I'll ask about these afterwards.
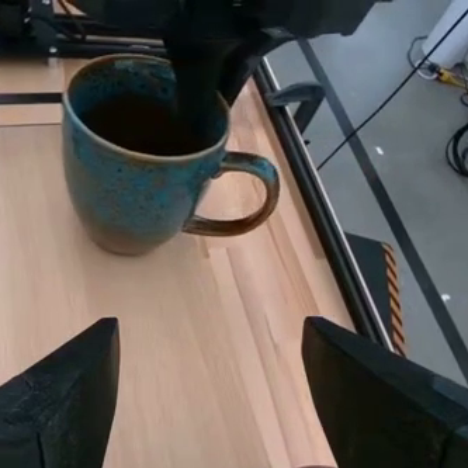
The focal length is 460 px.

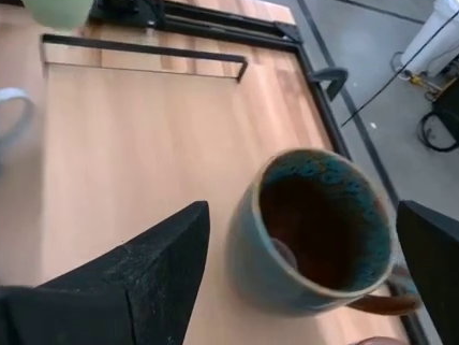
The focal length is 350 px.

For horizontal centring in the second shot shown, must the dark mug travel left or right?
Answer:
left
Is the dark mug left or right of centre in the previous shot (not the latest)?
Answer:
left
